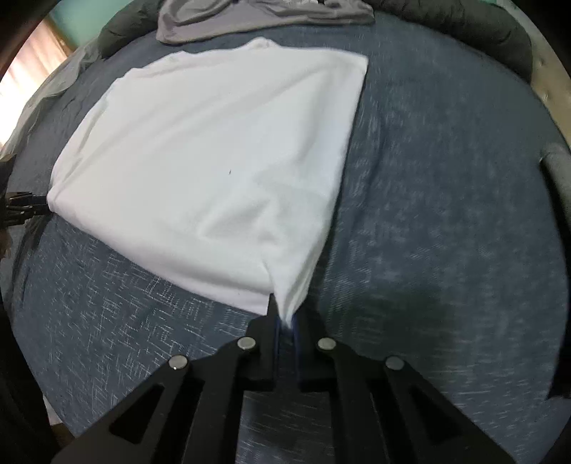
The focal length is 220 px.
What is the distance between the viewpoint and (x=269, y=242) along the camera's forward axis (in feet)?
0.403

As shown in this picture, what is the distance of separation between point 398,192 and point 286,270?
9.5 cm

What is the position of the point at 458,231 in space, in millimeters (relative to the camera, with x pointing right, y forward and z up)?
(124, 121, 10)

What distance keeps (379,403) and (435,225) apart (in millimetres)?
121

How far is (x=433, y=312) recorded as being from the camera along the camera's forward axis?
0.109 m

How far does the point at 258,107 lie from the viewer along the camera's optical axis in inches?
6.50

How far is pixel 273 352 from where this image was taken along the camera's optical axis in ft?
0.237

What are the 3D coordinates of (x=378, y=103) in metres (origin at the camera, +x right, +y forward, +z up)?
(0.089, 0.163, 0.135)

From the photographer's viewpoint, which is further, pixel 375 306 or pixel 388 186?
pixel 388 186

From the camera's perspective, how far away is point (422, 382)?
0.049 m

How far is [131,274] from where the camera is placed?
0.446 feet

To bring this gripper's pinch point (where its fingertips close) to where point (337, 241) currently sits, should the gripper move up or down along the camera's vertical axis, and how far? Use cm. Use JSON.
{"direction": "up", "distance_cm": 3.9}

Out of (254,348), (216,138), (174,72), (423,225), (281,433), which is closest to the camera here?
(254,348)

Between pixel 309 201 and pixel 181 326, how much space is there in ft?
0.372

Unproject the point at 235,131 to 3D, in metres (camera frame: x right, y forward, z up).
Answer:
(-0.041, 0.159, 0.093)

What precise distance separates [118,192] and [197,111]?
107 mm

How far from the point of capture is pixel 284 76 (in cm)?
17.3

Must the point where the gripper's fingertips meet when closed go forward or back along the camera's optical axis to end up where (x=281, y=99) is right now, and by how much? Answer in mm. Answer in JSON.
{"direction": "forward", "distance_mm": 34}

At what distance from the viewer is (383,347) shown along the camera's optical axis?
0.108 metres

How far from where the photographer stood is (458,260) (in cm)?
11.5

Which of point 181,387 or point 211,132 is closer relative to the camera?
point 181,387

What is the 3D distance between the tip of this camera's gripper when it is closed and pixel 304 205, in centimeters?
6.1

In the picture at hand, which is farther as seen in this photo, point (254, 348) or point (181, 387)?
point (254, 348)

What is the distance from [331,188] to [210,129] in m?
0.117

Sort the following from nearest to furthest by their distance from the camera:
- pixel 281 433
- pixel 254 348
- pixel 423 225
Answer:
pixel 254 348 < pixel 281 433 < pixel 423 225

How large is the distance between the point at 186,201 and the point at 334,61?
0.218m

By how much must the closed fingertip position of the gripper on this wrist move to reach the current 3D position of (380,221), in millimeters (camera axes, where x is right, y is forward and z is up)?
(59, 1, 52)
